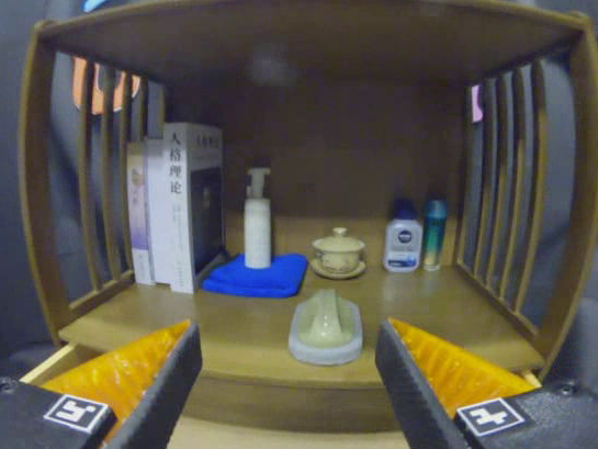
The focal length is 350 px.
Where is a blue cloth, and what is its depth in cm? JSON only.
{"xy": [261, 283], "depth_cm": 47.6}
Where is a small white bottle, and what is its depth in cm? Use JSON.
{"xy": [403, 228], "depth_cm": 55.9}
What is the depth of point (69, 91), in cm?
97.6
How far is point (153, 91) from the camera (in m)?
0.560
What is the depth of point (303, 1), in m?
0.261
